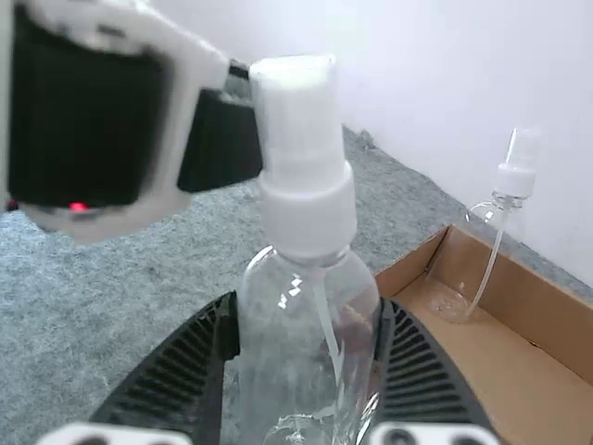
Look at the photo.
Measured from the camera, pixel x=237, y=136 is 108 mm away.
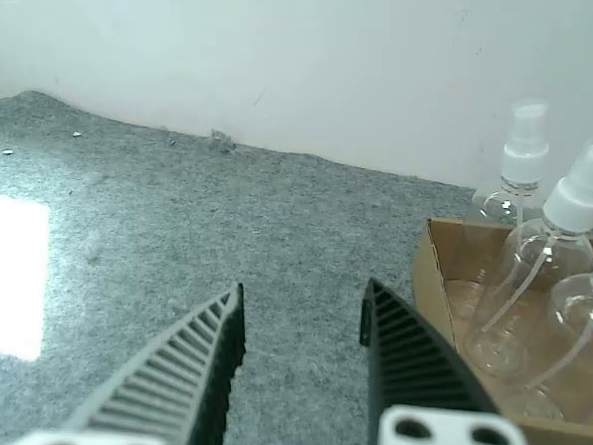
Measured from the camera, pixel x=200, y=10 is 438 mm away.
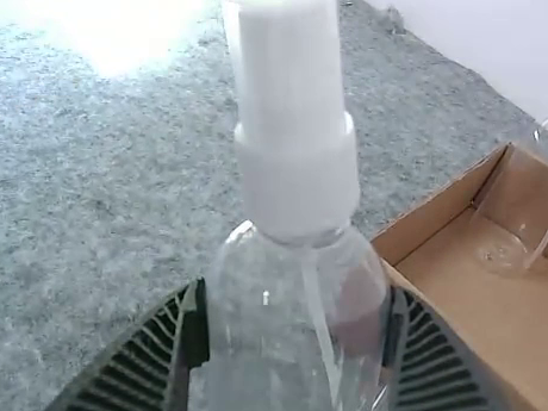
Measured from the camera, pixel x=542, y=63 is 476 mm away.
